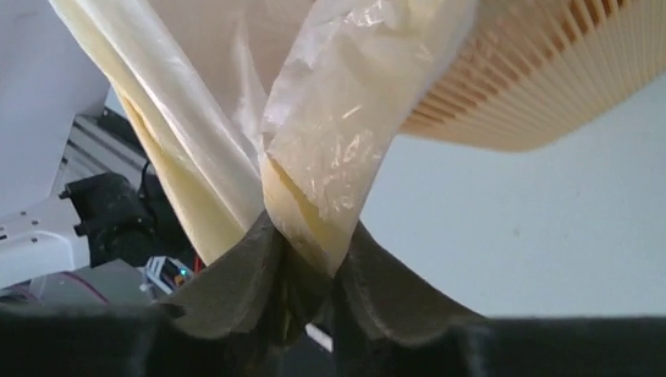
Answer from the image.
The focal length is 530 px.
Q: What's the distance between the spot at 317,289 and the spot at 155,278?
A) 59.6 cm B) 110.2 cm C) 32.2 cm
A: A
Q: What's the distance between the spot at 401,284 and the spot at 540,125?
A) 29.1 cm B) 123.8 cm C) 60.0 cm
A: A
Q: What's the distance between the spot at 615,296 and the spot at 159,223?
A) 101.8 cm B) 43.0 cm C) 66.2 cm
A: B
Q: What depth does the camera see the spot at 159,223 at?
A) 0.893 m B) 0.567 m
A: B
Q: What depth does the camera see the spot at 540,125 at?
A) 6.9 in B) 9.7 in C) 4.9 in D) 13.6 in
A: D
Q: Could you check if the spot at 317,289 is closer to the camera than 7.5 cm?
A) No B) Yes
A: A
